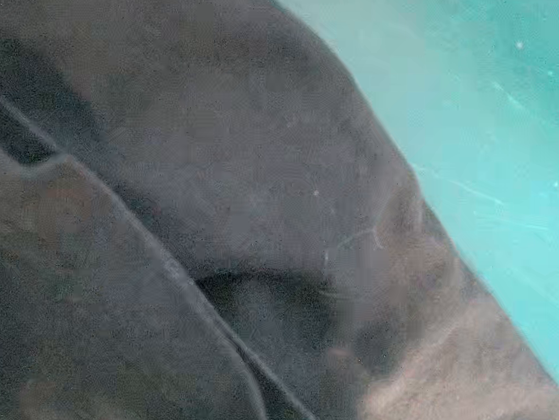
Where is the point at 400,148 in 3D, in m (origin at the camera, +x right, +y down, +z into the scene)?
(0.038, -0.018, 0.125)

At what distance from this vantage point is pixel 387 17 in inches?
4.74

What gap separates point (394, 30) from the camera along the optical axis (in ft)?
0.399

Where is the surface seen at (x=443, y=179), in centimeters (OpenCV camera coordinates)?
(5.5, -0.9, 13.3)

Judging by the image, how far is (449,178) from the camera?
5.29 inches

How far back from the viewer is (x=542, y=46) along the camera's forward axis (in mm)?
146

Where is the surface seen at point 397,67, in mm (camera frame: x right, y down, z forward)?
(36, -41, 123)

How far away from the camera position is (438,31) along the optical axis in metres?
0.128

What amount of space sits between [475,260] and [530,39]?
0.245ft

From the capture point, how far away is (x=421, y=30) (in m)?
0.125

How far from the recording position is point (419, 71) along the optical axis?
0.126 metres

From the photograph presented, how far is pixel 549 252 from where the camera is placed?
0.157m

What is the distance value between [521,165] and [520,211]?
16mm

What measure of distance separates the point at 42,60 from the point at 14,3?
0.011 metres

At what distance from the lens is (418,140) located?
0.420 ft

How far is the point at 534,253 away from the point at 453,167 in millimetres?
53
